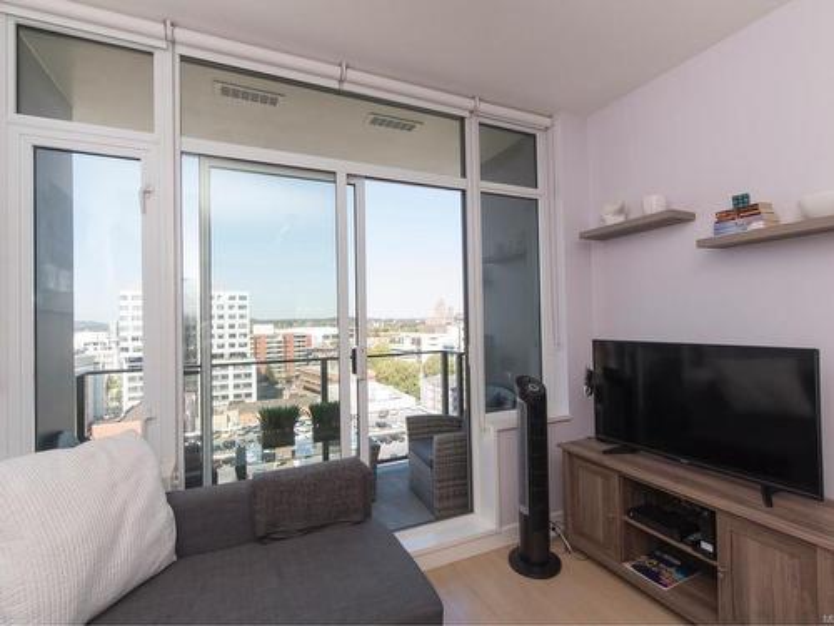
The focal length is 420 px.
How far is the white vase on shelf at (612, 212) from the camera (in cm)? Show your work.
Edge pixels: (600, 214), (626, 214)
Actual size ≈ 15.5 cm
Size in the image = 626 - 600 = 26 px
Depth = focal length * actual size / size in the image = 420 * 15.5 / 26 = 250.4 cm
